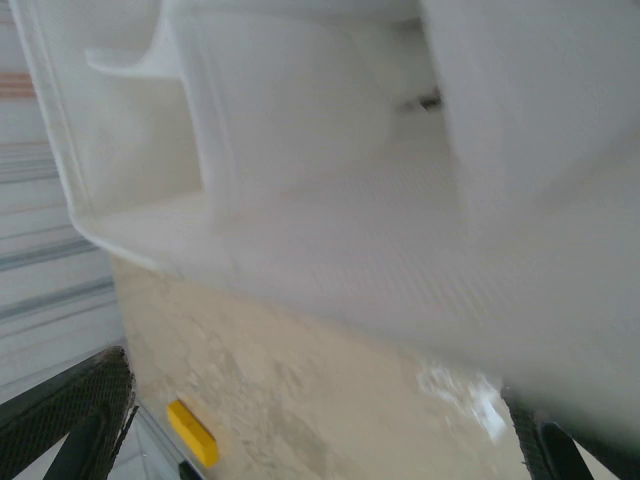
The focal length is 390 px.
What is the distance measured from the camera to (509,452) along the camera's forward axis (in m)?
0.166

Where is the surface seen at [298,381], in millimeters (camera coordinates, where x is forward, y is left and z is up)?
(274, 13, -100)

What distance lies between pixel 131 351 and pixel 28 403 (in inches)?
23.94

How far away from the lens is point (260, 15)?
12.0cm

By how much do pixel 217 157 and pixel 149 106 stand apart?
8.0cm

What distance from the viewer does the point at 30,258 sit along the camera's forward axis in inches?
21.16

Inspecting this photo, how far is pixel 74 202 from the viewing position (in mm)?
165

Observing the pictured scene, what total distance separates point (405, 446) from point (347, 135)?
0.169 m

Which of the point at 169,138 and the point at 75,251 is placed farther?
the point at 75,251

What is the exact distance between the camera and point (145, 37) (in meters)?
0.165

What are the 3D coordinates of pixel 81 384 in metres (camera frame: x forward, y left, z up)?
(0.075, 0.045, -0.028)

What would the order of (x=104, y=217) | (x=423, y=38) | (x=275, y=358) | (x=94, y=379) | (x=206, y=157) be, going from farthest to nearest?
(x=275, y=358)
(x=104, y=217)
(x=423, y=38)
(x=206, y=157)
(x=94, y=379)

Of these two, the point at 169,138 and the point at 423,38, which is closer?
the point at 423,38

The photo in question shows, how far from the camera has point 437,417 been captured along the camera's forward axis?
0.191 m

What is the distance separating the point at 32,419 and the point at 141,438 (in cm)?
75.4

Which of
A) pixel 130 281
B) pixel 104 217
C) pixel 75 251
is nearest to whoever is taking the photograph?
pixel 104 217

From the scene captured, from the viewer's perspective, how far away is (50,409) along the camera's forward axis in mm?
67

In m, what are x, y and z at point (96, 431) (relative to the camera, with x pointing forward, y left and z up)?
(0.082, 0.046, -0.041)

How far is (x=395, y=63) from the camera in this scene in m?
0.152

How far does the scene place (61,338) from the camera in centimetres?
58.8

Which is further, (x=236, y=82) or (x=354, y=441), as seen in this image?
(x=354, y=441)

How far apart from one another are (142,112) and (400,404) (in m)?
0.189

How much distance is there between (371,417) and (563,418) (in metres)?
0.173
